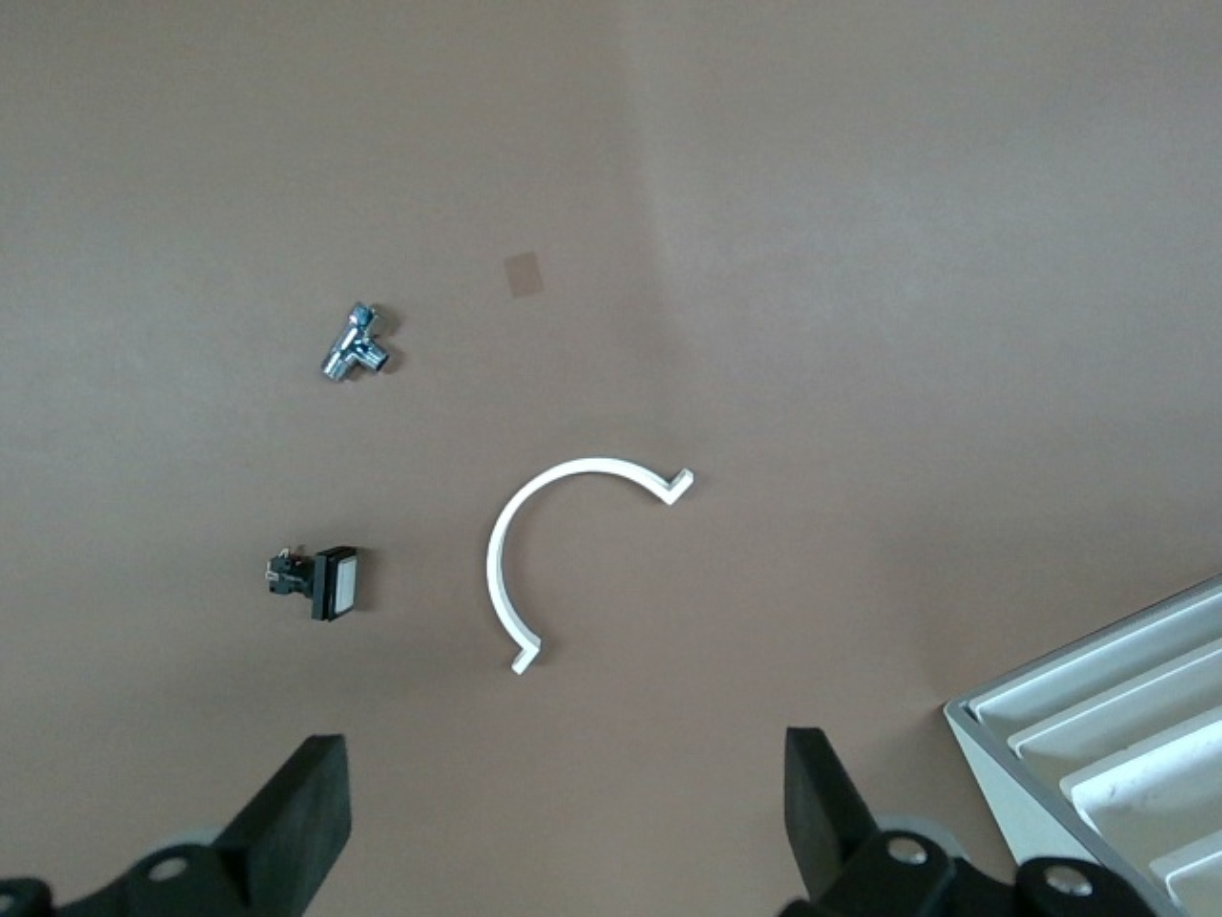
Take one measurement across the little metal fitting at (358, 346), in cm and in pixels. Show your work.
Real span ≈ 3.6 cm
Edge pixels: (339, 336), (384, 361)
Span in pixels = sqrt((384 - 339)^2 + (361 - 336)^2) = 51 px
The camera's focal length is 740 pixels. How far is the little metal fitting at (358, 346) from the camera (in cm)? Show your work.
Distance = focal length * real span / span in pixels = 740 * 3.6 / 51 = 52.2 cm
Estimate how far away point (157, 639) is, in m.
0.569
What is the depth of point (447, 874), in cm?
59.3
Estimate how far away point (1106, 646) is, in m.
0.559
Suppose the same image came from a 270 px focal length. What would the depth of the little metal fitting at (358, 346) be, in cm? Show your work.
Distance = focal length * real span / span in pixels = 270 * 3.6 / 51 = 19.1 cm
